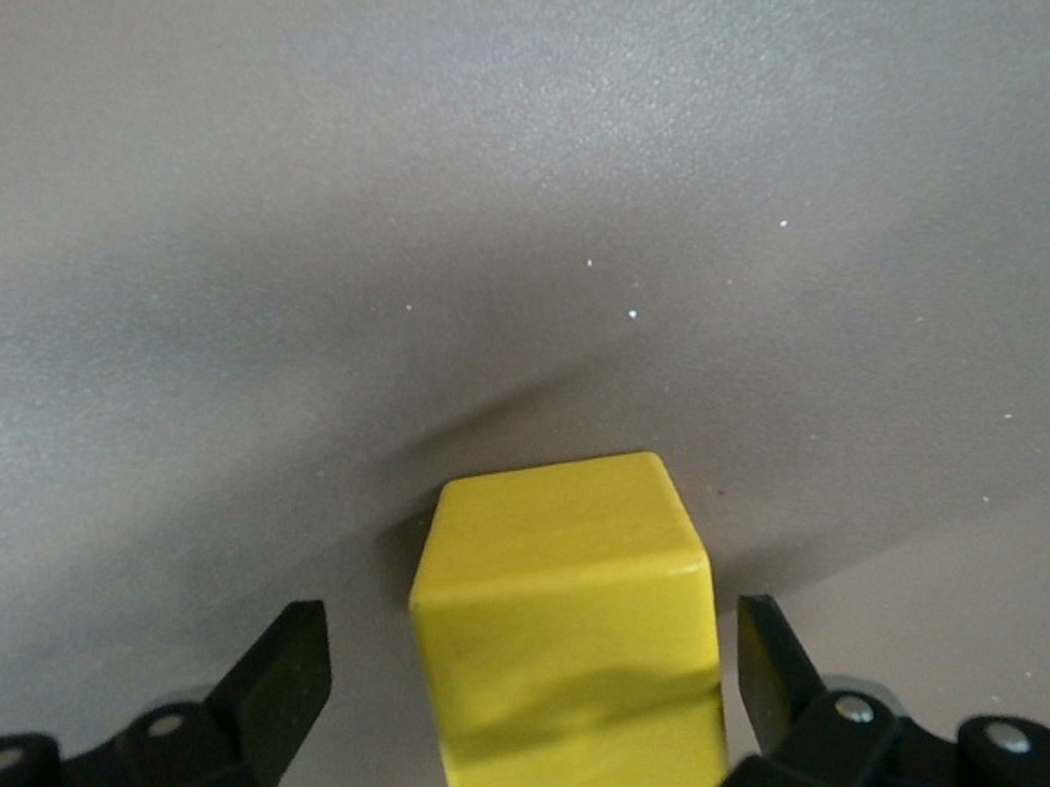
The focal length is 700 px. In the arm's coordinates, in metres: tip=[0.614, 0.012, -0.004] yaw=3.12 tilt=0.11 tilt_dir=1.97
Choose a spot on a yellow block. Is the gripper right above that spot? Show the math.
Yellow block: pixel (567, 618)
Going straight down, the gripper lands at: (534, 611)
Offset right in the image ≈ 0.008 m
Offset up in the image ≈ 0.019 m
Image right, in the arm's axes = (cos(yaw), sin(yaw)) = (cos(3.12), sin(3.12)) = (-1.000, 0.022)
Image up, in the arm's axes = (-sin(yaw), cos(yaw)) = (-0.022, -1.000)
Move = offset right · image right + offset up · image up = 0.008 · (-1.000, 0.022) + 0.019 · (-0.022, -1.000) = (-0.008, -0.019) m
New position = tip + move = (0.614, 0.012) + (-0.008, -0.019) = (0.606, -0.007) m
Distance to move = √((-0.008)² + (-0.019)²) = 0.021 m
Lined up (within 0.02 m)? 0.021 ≥ 0.02, so no
